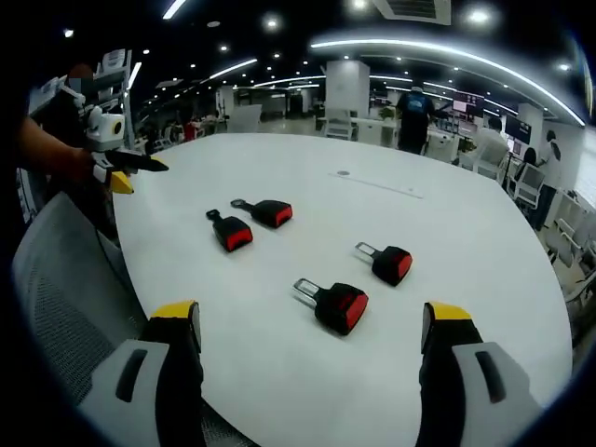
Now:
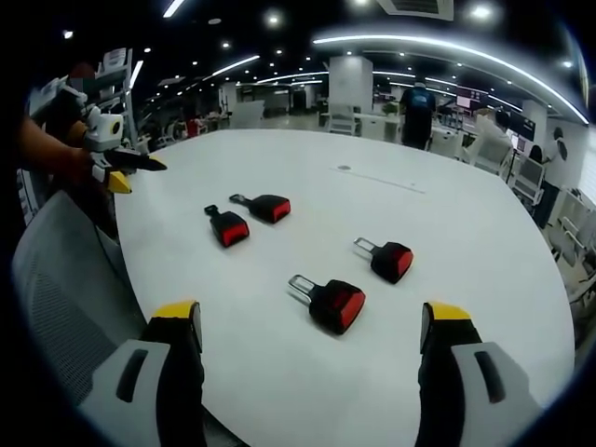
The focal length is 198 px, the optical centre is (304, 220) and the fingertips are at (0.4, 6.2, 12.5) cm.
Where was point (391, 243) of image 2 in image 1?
[391, 247]
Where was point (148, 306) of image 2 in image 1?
[149, 309]
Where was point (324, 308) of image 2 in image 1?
[329, 310]
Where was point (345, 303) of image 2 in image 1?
[349, 304]
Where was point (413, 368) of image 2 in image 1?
[413, 368]
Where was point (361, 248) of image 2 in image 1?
[362, 252]
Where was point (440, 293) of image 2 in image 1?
[441, 294]
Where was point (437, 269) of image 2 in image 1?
[435, 272]
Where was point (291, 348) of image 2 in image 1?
[297, 349]
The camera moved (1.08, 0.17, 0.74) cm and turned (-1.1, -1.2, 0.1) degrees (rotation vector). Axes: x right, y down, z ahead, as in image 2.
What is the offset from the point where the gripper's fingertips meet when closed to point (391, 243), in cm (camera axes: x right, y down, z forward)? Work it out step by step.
Same point in image 1: (391, 247)
Lens distortion: small
With the camera's turn undone = (391, 247) rotated by (1.1, 1.2, -0.1) degrees = (396, 243)
Shift in x = 396 - 391 = 5 px, too small to triangulate
Depth by eye ~ 26.3 cm
Right of the camera ~ 12.4 cm
Down from the camera ~ 3.3 cm
From the fingertips = (right, down, depth) - fingertips = (12.4, 3.3, 26.3) - (0.4, 6.2, 12.5) = (12.0, -2.9, 13.8) cm
Between the fingers? no
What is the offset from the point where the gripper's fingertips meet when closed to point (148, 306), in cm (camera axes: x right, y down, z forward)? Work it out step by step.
Same point in image 1: (149, 309)
Lens distortion: too large to triangulate
Depth by eye ~ 19.8 cm
Right of the camera ~ -22.7 cm
Down from the camera ~ 12.5 cm
From the fingertips = (right, down, depth) - fingertips = (-22.7, 12.5, 19.8) - (0.4, 6.2, 12.5) = (-23.1, 6.3, 7.3) cm
Between the fingers? no
